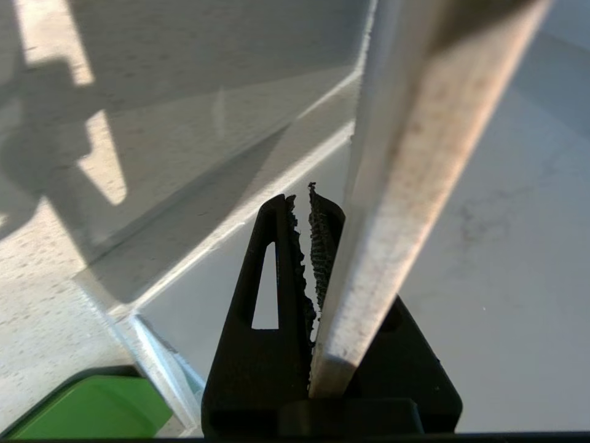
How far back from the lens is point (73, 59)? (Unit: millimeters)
187 mm
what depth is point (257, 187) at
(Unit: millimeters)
336 mm
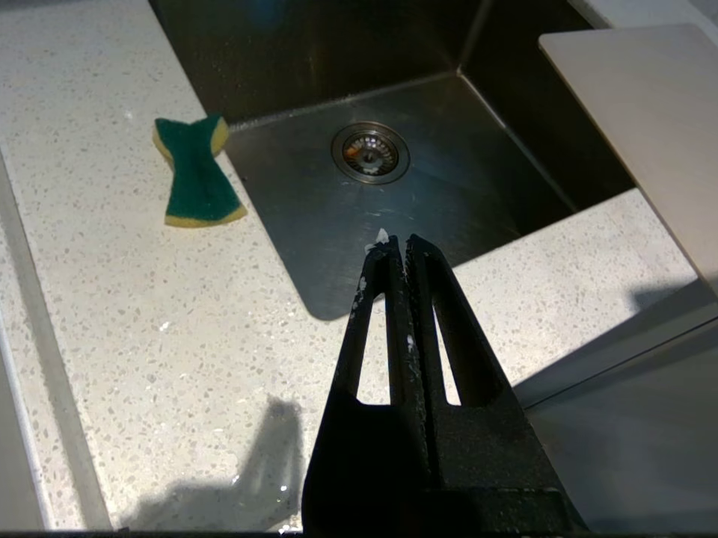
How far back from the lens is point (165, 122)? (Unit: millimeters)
377 mm
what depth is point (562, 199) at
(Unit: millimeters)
708 mm
